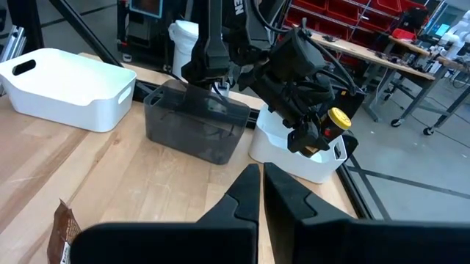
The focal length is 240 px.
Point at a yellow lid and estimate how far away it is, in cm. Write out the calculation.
Position in the image: (336, 114)
Opposite edges: (330, 109), (349, 127)
Size in the image = sqrt((349 - 330)^2 + (127 - 109)^2) = 26 px
Real size: about 4.6 cm
Depth = focal length * real size / size in the image = 240 * 4.6 / 26 = 42.5 cm
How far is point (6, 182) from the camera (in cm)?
32.7
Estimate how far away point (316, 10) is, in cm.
369.9
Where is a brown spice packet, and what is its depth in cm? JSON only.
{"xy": [66, 228], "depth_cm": 20.2}
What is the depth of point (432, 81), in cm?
305.6
